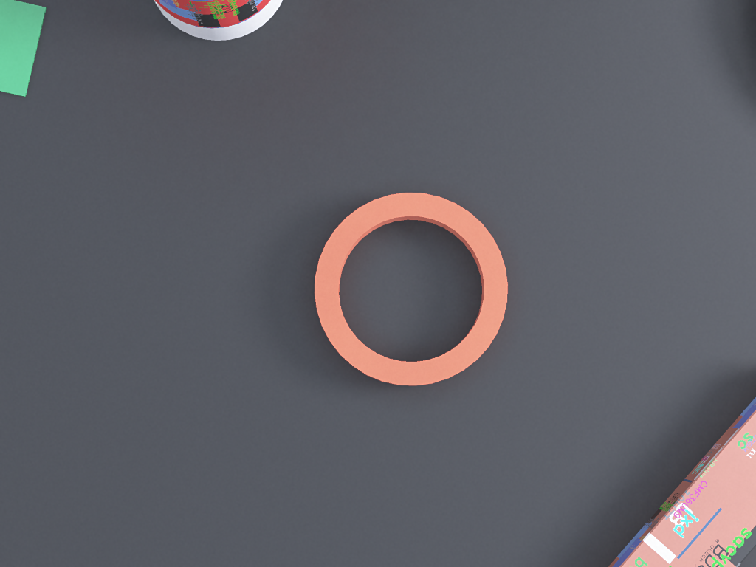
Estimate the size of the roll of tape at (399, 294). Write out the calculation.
Real size ≈ 10.0 cm
Edges: (325, 332), (496, 246)
Size in pixels = √((496 − 325)² + (332 − 246)²) = 191 px
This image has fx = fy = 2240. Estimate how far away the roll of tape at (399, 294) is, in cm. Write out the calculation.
Distance = focal length × real size ÷ size in pixels = 2240 × 10.0 ÷ 191 = 117.3 cm
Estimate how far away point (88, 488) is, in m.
1.185
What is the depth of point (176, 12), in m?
1.135
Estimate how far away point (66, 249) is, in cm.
119.1
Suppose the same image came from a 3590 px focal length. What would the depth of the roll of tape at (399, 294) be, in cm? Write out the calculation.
Distance = focal length × real size ÷ size in pixels = 3590 × 10.0 ÷ 191 = 188.0 cm
